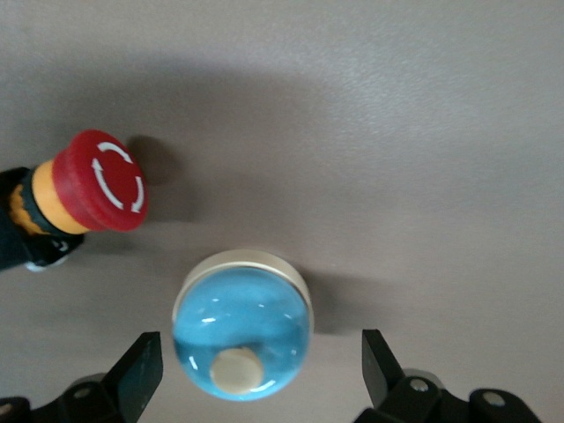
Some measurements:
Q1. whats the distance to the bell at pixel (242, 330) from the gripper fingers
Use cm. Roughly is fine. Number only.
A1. 4

